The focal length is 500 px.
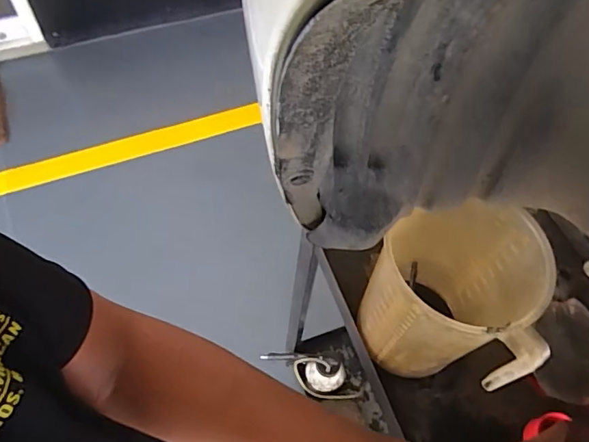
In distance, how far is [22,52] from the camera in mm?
2098

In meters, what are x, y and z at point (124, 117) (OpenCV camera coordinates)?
(-0.759, -0.463, 2.246)

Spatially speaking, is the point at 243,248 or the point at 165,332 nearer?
the point at 165,332

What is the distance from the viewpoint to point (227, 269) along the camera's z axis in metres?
2.189

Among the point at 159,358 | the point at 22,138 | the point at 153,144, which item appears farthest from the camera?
the point at 22,138

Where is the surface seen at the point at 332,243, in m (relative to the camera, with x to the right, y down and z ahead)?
(0.032, 0.019, 0.418)

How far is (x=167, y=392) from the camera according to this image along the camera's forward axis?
38.0 cm

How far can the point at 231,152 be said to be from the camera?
2052 mm

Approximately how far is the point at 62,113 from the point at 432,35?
86.80 inches

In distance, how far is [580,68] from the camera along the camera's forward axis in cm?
36.3

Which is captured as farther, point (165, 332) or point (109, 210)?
point (109, 210)

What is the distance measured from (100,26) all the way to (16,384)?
214.8 cm

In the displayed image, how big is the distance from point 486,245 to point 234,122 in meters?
1.468

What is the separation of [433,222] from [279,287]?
157.4cm

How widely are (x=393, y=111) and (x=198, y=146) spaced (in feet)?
5.797

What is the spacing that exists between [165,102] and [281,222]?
2.462ft

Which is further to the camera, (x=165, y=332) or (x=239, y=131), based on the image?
(x=239, y=131)

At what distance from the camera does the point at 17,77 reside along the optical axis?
6.956ft

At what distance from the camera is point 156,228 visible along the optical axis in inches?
84.69

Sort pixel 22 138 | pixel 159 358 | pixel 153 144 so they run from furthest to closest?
pixel 22 138 → pixel 153 144 → pixel 159 358

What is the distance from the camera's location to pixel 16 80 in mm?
2120

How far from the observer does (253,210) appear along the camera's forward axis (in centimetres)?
215.7

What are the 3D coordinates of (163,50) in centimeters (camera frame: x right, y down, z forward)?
(-56.7, -74.0, 218.2)
